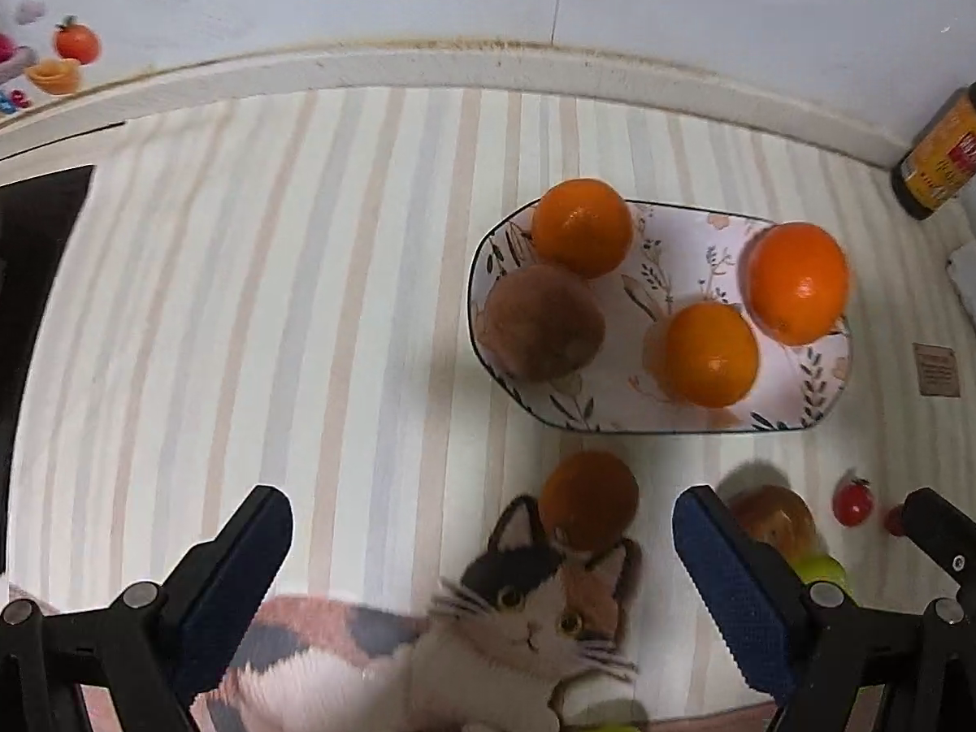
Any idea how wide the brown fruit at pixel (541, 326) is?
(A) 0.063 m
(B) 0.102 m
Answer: (A) 0.063 m
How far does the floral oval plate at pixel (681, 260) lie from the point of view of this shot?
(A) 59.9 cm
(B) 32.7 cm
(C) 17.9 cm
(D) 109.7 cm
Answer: (B) 32.7 cm
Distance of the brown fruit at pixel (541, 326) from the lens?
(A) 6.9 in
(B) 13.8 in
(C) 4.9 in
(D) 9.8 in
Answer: (D) 9.8 in
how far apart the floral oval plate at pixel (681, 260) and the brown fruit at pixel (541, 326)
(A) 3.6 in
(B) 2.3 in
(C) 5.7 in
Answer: (C) 5.7 in
